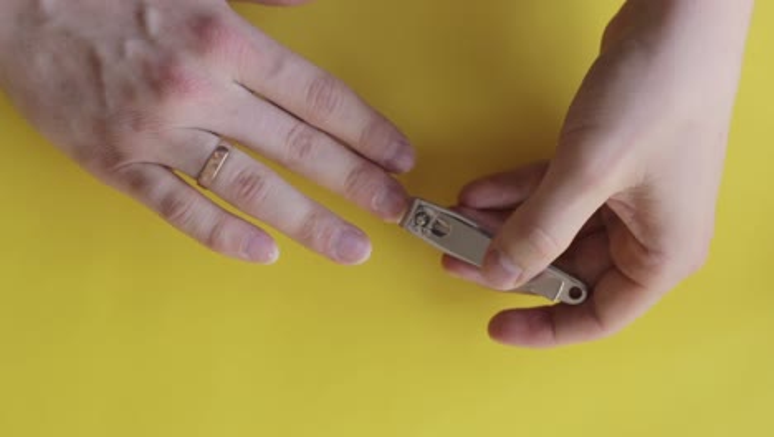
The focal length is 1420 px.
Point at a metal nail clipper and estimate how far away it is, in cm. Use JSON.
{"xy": [477, 245], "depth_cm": 51.6}
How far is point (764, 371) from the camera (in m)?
0.562
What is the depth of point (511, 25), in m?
0.545
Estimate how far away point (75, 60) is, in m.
0.507
